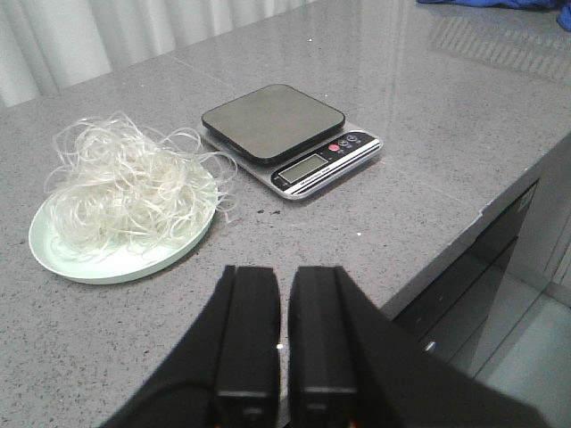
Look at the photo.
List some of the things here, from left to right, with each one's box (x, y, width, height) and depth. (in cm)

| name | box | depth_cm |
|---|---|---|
| light green plate | [29, 200, 186, 84] | 39.4 |
| white noodle pile | [45, 112, 191, 144] | 40.4 |
| digital kitchen scale | [197, 85, 186, 115] | 48.7 |

